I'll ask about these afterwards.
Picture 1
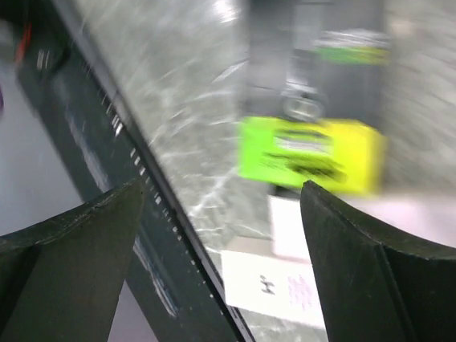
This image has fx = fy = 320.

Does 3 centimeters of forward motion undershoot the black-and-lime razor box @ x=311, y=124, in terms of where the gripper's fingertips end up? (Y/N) Y.
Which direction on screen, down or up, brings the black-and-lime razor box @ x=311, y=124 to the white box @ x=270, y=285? down
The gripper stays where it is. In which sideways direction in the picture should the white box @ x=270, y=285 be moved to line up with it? left
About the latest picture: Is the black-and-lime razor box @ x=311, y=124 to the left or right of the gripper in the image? right
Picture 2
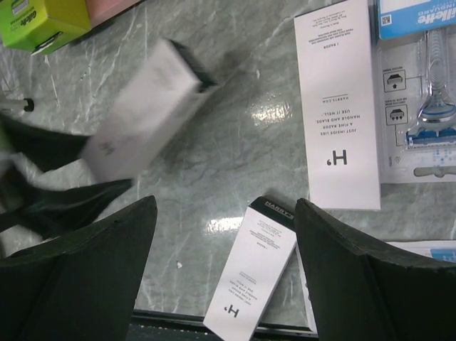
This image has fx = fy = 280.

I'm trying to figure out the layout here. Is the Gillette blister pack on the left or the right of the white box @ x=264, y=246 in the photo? right
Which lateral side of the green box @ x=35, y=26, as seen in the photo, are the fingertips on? right
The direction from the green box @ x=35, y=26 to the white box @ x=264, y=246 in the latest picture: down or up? down
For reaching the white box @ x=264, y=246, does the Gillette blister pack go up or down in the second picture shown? down
